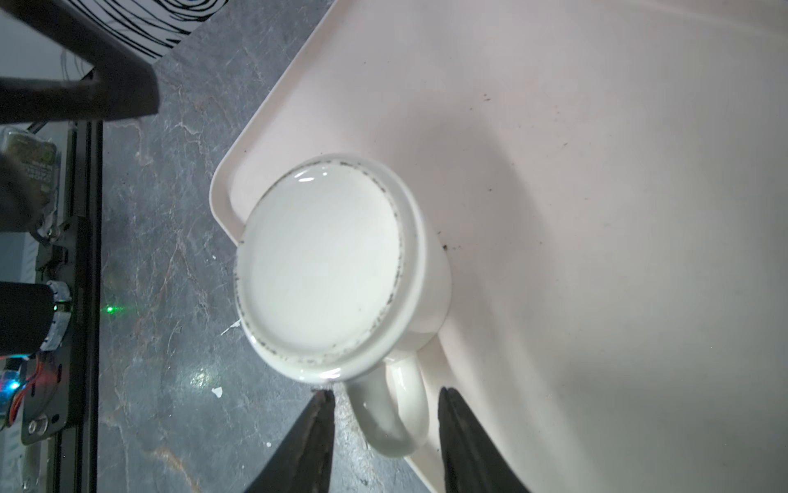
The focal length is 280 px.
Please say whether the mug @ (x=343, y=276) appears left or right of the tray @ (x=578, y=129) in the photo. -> left
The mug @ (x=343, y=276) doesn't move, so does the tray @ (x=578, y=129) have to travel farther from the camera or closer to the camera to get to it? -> closer
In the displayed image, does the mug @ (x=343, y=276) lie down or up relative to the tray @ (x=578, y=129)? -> down
